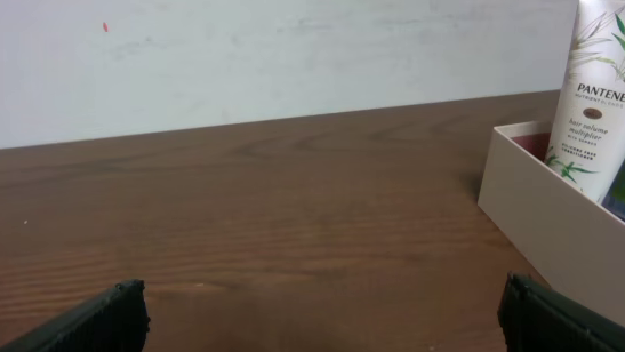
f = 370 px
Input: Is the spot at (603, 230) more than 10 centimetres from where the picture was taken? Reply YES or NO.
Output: YES
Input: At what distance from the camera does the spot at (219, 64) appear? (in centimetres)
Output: 56
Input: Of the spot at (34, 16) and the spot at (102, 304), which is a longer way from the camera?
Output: spot at (34, 16)
